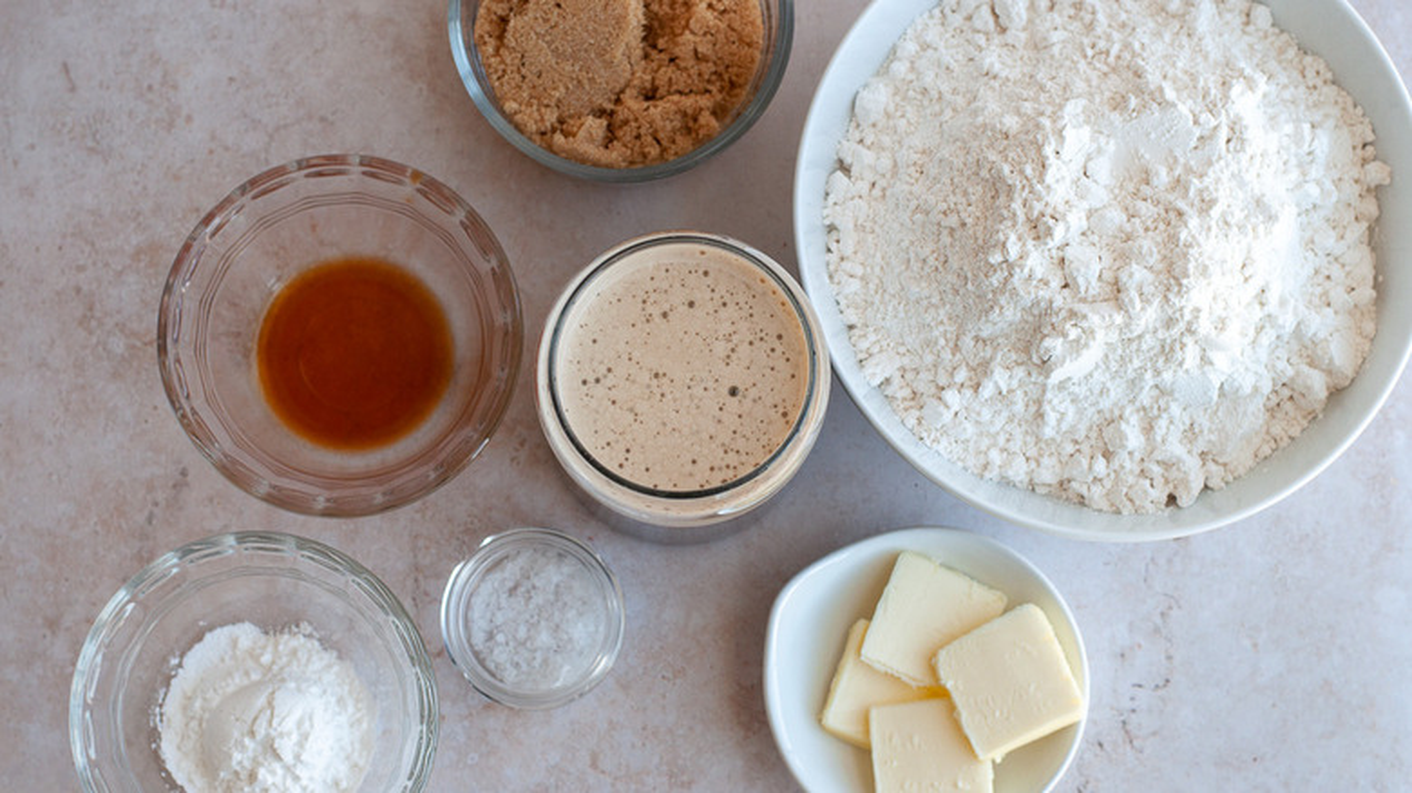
What gripper opening do I need for the butter slice near column 1011, row 681?
1) 4 cm 2) 6 cm 3) 10 cm

1

What's the minimum gripper opening that fits around the clear glass bowl near column 295, row 245?
1) 7 cm 2) 18 cm 3) 11 cm 4) 29 cm

3

Judging from the image, how far is the small glass bowl of white powder near column 533, row 618 from the amber liquid near column 353, row 353?
1) 10 cm 2) 5 cm

1

With the gripper opened to 20 cm, will the ridged glass bowl rim near column 324, row 487 fit between the fingers?
1) Yes 2) No

1

Teleop here, how wide is the amber liquid so I can set the jaws?
1) 6 cm 2) 10 cm

1

The small glass bowl of white powder near column 533, row 618 — how wide is it in reality?
1) 6 cm 2) 3 cm

1

